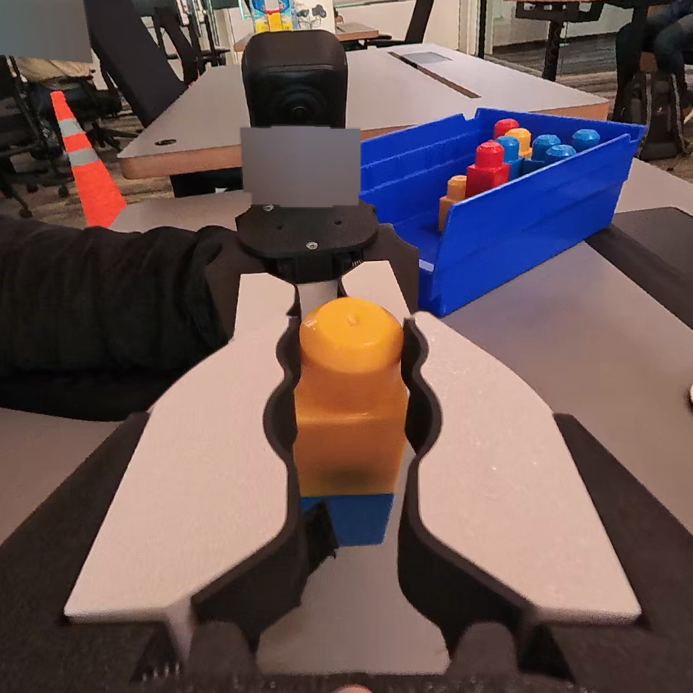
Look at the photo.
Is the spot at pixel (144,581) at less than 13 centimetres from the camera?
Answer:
yes
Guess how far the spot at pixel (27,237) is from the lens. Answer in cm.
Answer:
From where the picture was taken, the spot at pixel (27,237) is about 38.7 centimetres away.
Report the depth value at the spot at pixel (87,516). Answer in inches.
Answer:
Measured from the camera, the spot at pixel (87,516) is 2.9 inches away.
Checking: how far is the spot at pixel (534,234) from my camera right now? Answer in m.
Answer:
From the lens, the spot at pixel (534,234) is about 0.474 metres away.
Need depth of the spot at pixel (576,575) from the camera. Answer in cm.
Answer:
Relative to the camera, the spot at pixel (576,575) sits at a depth of 6.6 centimetres.
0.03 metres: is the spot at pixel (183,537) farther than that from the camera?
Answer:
yes
